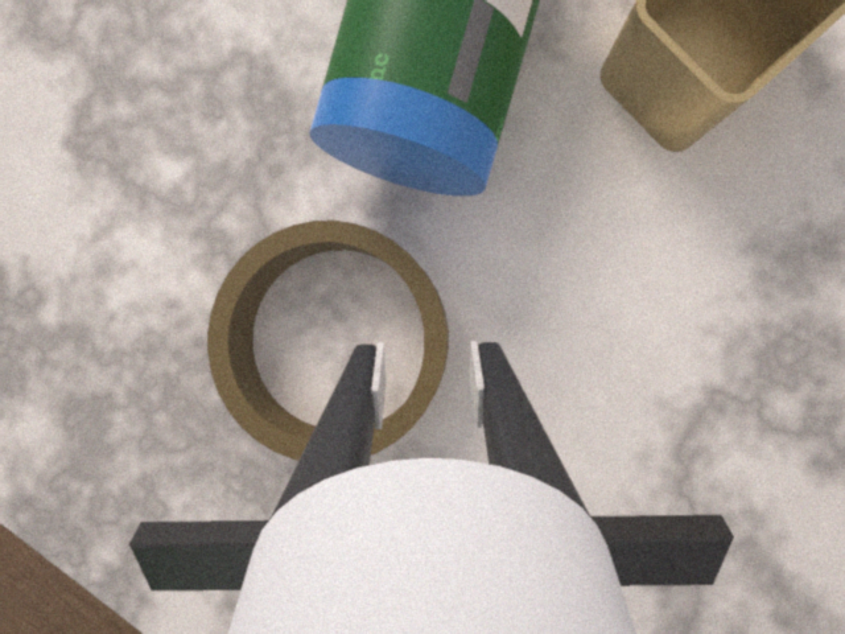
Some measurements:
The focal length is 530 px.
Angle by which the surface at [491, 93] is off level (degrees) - 56 degrees
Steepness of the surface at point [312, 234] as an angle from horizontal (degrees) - 1 degree
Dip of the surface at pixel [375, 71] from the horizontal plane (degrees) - 15 degrees
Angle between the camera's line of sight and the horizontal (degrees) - 85 degrees
